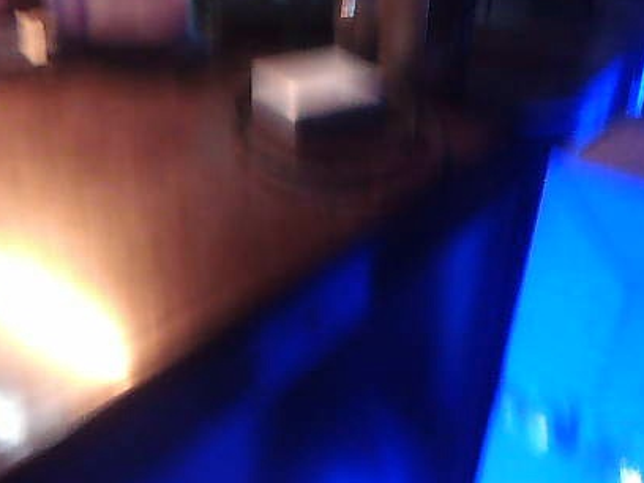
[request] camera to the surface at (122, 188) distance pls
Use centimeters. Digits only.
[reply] 44.5
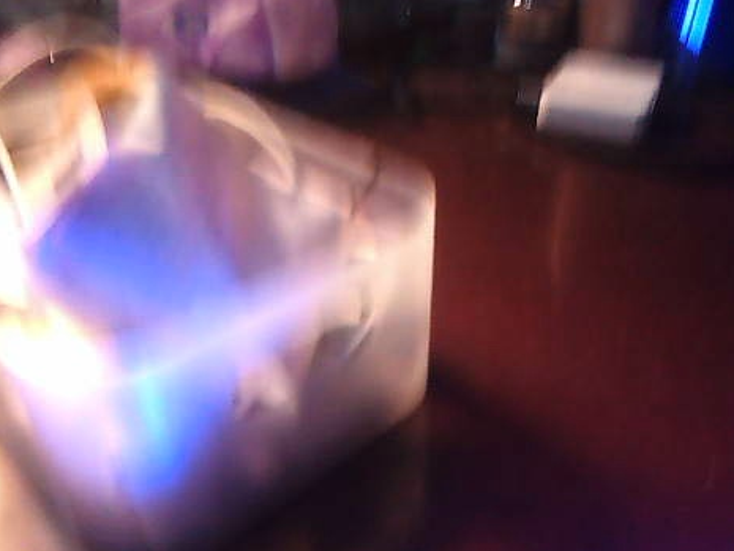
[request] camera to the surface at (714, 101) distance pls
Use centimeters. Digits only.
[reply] 57.4
